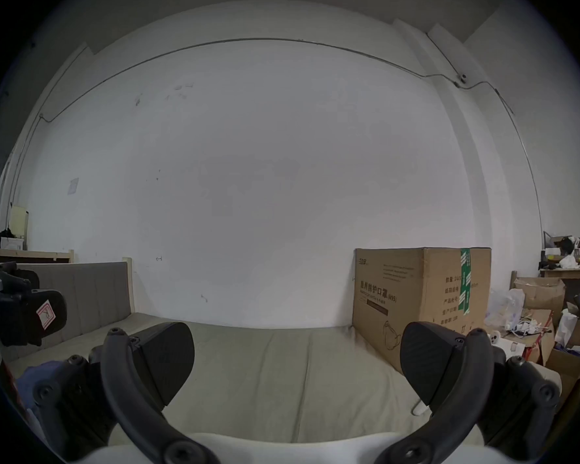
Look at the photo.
shallower of pixel (406, 270) and pixel (145, 259): Pixel (406, 270).
pixel (164, 269) camera depth: 40.5 inches.
depth of pixel (313, 240): 43.8 inches.
